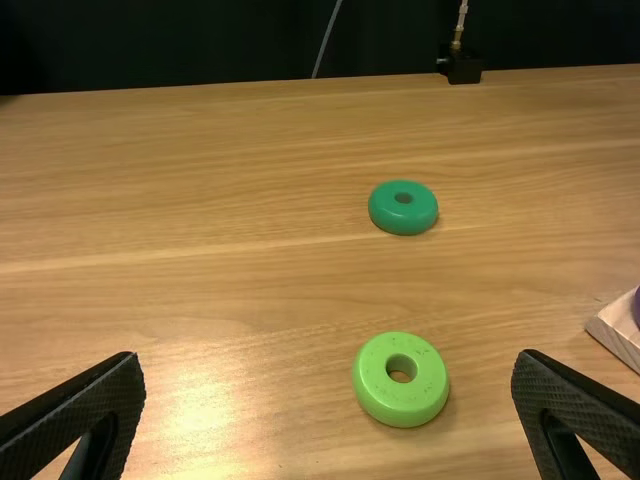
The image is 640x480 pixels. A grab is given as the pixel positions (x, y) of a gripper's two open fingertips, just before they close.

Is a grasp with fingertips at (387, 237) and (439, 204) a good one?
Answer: Yes

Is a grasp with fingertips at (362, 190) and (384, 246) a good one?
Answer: No

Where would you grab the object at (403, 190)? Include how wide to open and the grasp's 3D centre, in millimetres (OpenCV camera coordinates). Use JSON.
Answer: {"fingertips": [[355, 205], [449, 219]], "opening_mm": 79, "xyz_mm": [66, -22, 333]}

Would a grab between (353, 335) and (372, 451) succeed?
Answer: No

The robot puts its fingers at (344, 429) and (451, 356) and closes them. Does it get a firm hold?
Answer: Yes

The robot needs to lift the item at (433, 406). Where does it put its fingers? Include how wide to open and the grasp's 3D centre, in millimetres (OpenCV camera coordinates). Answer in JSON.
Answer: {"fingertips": [[335, 364], [464, 407]], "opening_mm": 74, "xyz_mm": [42, 82, 218]}

